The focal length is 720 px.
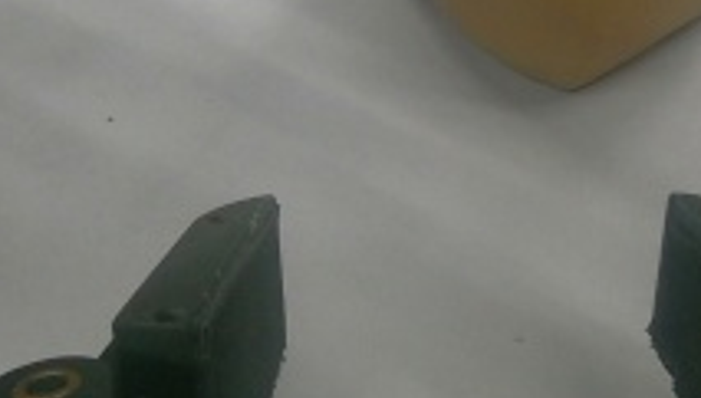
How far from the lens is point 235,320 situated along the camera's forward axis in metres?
0.080

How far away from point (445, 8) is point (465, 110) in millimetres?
21

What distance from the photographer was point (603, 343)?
12.2cm

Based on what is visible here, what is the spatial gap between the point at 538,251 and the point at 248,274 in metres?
0.066

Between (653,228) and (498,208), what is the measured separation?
29 millimetres

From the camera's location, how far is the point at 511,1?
12.9cm

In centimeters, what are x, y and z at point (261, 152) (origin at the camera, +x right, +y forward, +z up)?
(-1.8, 15.4, 0.9)

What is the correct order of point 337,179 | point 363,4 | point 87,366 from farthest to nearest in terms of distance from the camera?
point 363,4
point 337,179
point 87,366

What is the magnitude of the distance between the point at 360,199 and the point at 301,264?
18 mm

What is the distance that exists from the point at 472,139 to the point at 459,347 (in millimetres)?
44

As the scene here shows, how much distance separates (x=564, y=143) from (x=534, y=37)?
2.2 cm

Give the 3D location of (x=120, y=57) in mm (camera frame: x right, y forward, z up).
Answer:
(-53, 175, 33)

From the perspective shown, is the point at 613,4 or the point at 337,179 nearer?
the point at 613,4

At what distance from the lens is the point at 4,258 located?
6.04 inches

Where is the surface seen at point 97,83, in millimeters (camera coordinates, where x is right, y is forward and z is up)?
(-57, 172, 26)

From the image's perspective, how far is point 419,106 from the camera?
6.03 inches

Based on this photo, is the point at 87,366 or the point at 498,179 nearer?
the point at 87,366

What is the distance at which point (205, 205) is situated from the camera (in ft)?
0.493

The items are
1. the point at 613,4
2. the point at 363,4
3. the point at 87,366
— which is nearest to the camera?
the point at 87,366

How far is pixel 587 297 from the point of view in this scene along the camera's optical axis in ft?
0.414

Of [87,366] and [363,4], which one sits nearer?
[87,366]

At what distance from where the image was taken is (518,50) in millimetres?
139

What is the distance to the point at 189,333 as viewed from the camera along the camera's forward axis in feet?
0.230
